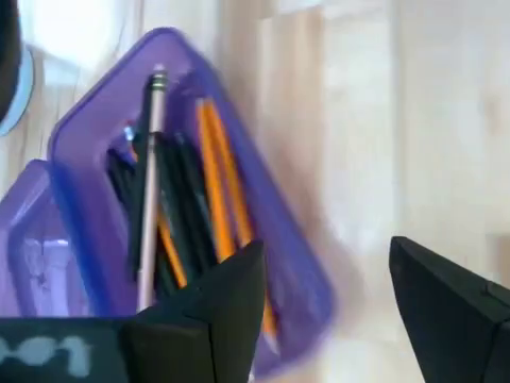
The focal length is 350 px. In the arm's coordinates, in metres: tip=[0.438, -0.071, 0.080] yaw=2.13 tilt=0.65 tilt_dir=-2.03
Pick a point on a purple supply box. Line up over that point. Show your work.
Purple supply box: at (88, 131)
Going straight down, the gripper lands at: (376, 257)
Error right in the image ≈ -0.206 m
Error up in the image ≈ 0.093 m
Image right, in the arm's axes = (cos(yaw), sin(yaw)) = (cos(2.13), sin(2.13)) = (-0.531, 0.848)
Image up, in the arm's axes = (-sin(yaw), cos(yaw)) = (-0.848, -0.531)
Move = error right × image right + error up × image up = -0.206 × (-0.531, 0.848) + 0.093 × (-0.848, -0.531) = (0.031, -0.224) m
Goal = tip + move = (0.438, -0.071) + (0.031, -0.224) = (0.469, -0.295) m
Distance to move = √(0.031² + (-0.224)²) = 0.226 m
Lined up before the move (within 0.02 m)? 0.226 ≥ 0.02, so no
